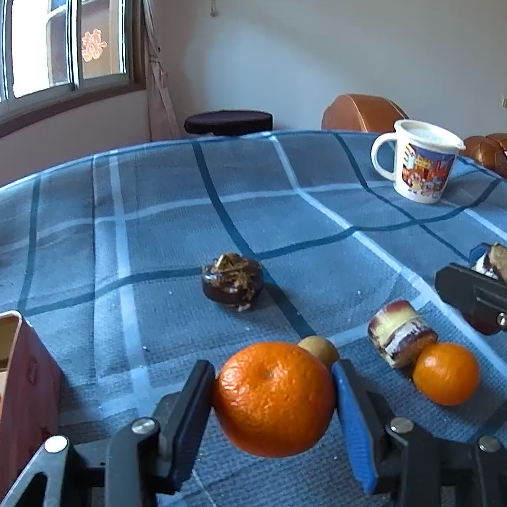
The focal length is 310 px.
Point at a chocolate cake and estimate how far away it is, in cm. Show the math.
Position in the image: (232, 281)
Edges: (204, 268), (259, 292)
Size in the image = sqrt((259 - 204)^2 + (292 - 268)^2) = 60 px
Actual size: about 4.1 cm
Distance = focal length * actual size / size in the image = 310 * 4.1 / 60 = 21.2 cm
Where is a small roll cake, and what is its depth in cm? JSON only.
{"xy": [400, 333], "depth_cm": 15.7}
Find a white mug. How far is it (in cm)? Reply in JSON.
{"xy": [423, 167], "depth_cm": 33.6}
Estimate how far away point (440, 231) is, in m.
0.313
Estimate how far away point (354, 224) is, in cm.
29.8
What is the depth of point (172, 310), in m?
0.199
